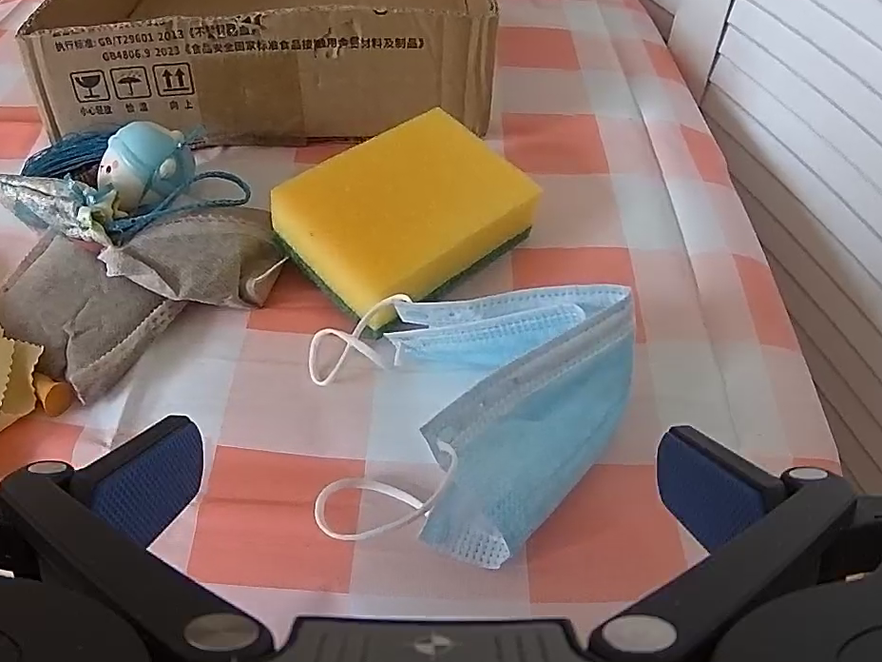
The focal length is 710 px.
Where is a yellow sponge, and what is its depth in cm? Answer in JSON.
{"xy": [400, 214], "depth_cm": 28.8}
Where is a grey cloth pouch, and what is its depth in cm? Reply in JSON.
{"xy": [220, 257], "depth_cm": 28.6}
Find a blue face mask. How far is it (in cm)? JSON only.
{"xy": [516, 441], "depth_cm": 21.8}
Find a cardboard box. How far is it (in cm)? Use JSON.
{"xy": [263, 16], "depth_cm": 31.8}
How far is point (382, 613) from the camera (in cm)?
20.5
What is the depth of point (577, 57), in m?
0.454
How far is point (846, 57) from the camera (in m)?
0.359
